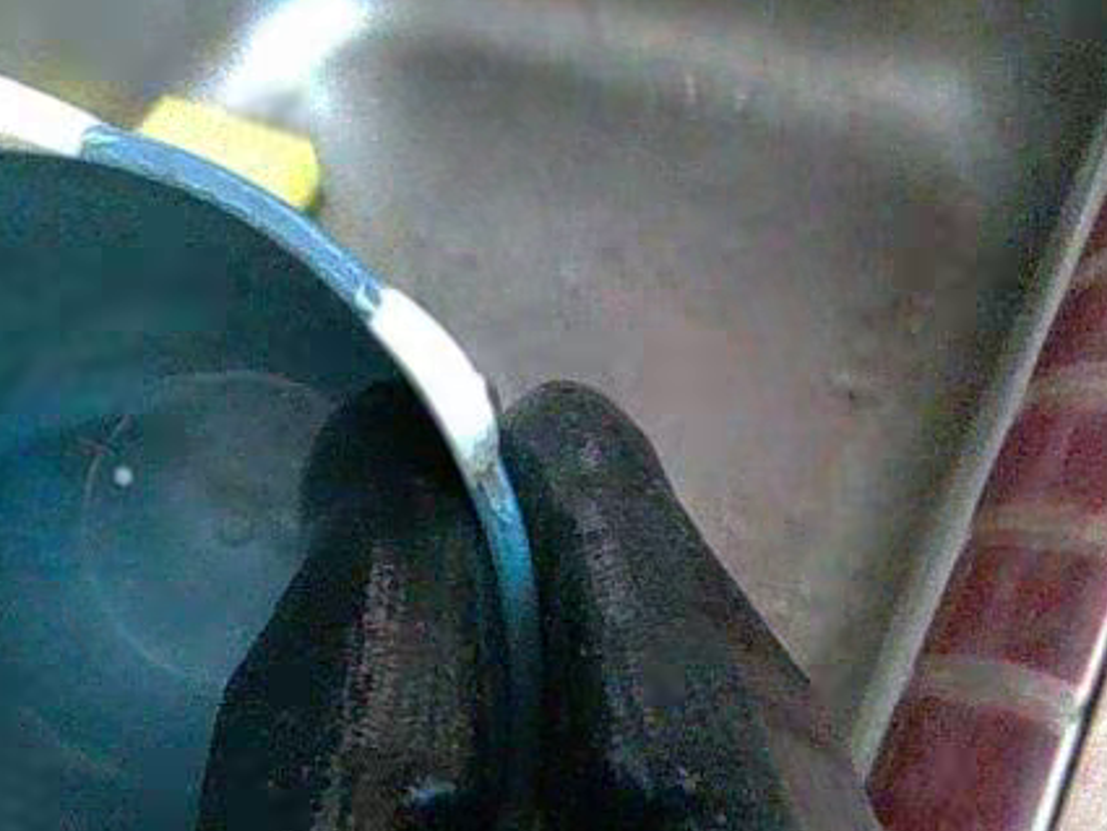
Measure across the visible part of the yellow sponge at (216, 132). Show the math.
Actual size ≈ 7.0 cm
Edge pixels: (157, 104), (319, 182)
Size in pixels = √((319 - 157)² + (182 - 104)²) = 180 px
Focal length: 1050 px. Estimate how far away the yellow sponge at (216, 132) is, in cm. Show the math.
Distance from the camera = focal length × actual size / size in pixels = 1050 × 7.0 / 180 = 40.8 cm
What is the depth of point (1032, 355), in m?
0.133
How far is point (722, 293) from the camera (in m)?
0.333
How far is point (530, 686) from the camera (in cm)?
7.3
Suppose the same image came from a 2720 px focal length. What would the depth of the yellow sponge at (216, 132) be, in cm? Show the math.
Distance from the camera = focal length × actual size / size in pixels = 2720 × 7.0 / 180 = 105.8 cm
